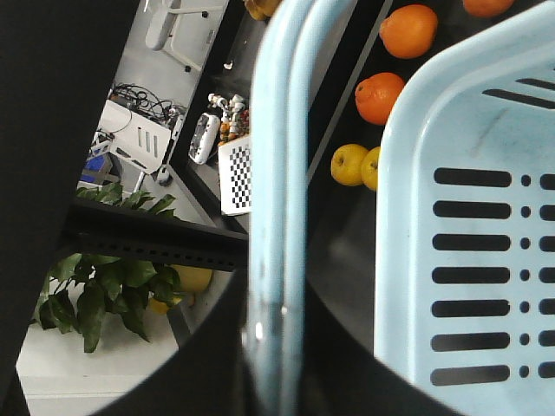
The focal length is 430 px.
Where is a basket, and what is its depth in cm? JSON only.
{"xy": [465, 255], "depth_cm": 22.2}
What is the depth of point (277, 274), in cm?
8.5
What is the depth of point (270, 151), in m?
0.08
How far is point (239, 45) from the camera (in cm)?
144.0
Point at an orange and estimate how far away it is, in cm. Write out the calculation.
Location: (408, 32)
Opposite edges: (380, 31), (435, 31)
Size in pixels = 435 − 380 = 55 px
Actual size ≈ 9.1 cm
Distance = focal length × actual size ÷ size in pixels = 430 × 9.1 ÷ 55 = 71.1 cm
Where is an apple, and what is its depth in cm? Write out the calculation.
Location: (348, 158)
Opposite edges: (344, 185), (351, 144)
Size in pixels = √((351 − 344)² + (185 − 144)²) = 42 px
Actual size ≈ 7.7 cm
Distance = focal length × actual size ÷ size in pixels = 430 × 7.7 ÷ 42 = 78.8 cm
